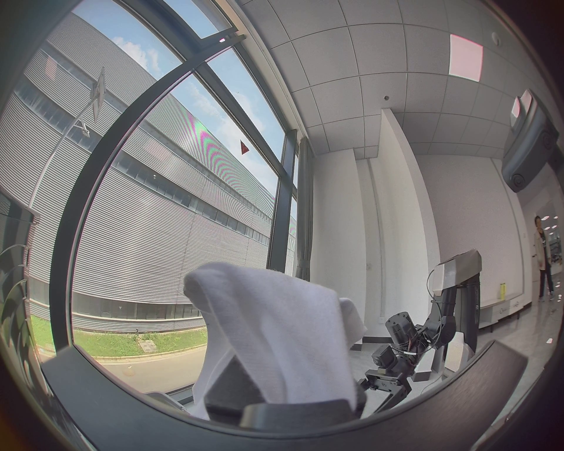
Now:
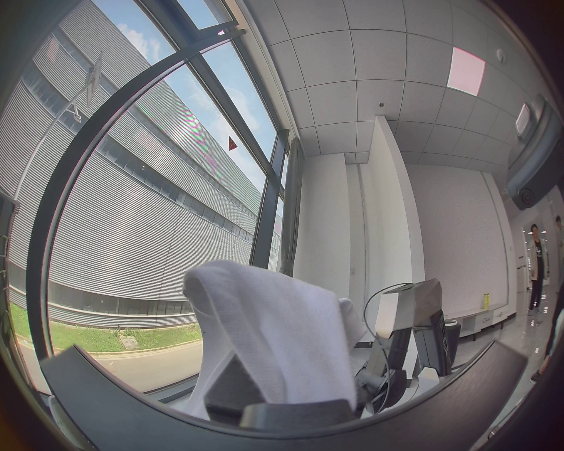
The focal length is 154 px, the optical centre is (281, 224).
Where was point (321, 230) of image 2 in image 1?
[335, 228]
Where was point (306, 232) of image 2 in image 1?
[321, 230]
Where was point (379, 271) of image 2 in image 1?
[395, 266]
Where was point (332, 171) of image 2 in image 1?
[342, 168]
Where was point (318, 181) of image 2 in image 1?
[329, 178]
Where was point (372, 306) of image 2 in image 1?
[389, 300]
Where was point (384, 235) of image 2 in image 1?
[399, 228]
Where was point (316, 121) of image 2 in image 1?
[323, 119]
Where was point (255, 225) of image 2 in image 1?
[270, 226]
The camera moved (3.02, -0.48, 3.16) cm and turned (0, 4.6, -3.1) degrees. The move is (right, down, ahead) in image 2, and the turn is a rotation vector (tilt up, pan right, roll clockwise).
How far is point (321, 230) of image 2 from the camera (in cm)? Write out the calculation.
Match in image 1: (335, 228)
Lens distortion: small
Without the rotation = (335, 228) rotated by (0, -4.6, 3.1) degrees = (321, 230)
Shift in x = 321 - 321 = 0 px, too small to triangulate
Depth ≈ 200.7 cm
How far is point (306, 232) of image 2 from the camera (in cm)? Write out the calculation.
Match in image 1: (321, 230)
Lens distortion: small
Without the rotation = (321, 230) rotated by (0, -4.6, 3.1) degrees = (308, 232)
Shift in x = 308 - 306 = 2 px, too small to triangulate
Depth ≈ 206.0 cm
